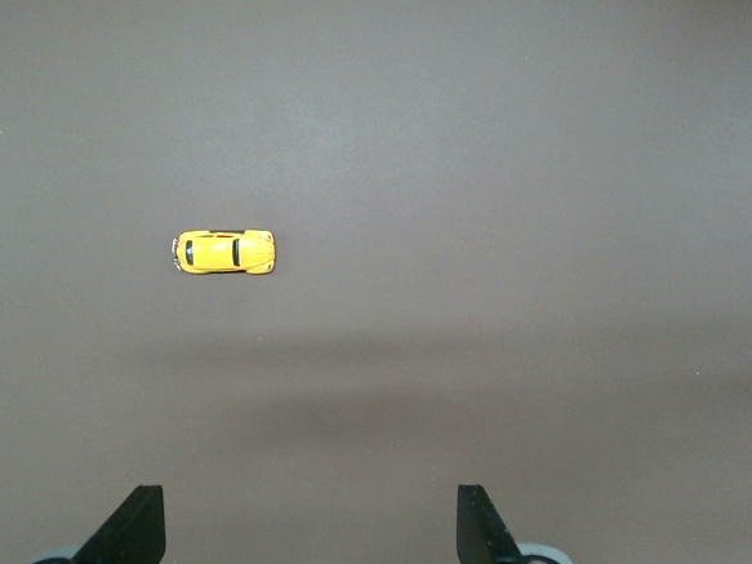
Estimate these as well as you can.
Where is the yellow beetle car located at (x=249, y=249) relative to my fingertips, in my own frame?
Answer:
Left by 90 mm, up by 91 mm, forward by 379 mm.
